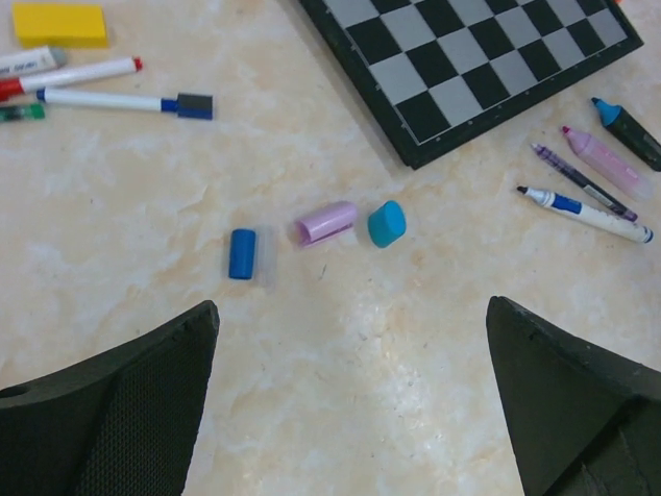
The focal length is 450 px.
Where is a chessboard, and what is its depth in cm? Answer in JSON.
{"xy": [454, 63], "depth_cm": 36.7}
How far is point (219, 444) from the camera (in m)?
0.265
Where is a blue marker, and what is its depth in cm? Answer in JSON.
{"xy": [616, 120], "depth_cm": 42.2}
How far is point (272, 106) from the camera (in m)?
0.330
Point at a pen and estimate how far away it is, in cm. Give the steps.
Pixel: (548, 156)
Edges: (533, 145), (633, 220)
Size in pixels = √((633 - 533)² + (220 - 145)²) = 125 px
True size ≈ 11.6 cm
Distance from the camera = focal length × true size / size in pixels = 450 × 11.6 / 125 = 41.8 cm
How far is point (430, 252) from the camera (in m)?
0.340
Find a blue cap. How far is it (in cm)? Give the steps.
Pixel: (386, 223)
Edges: (376, 211), (398, 239)
Size in pixels = √((398 - 376)² + (239 - 211)²) = 36 px
True size ≈ 2.5 cm
Distance from the camera = focal length × true size / size in pixels = 450 × 2.5 / 36 = 31.2 cm
